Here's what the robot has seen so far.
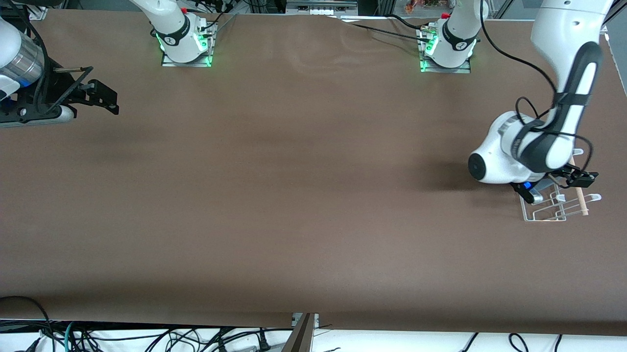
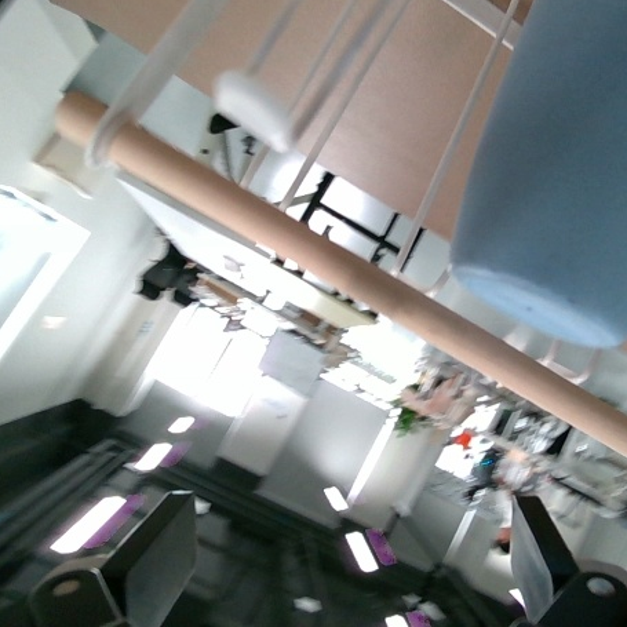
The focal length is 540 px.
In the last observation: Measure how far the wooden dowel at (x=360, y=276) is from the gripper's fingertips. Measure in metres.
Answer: 0.071 meters
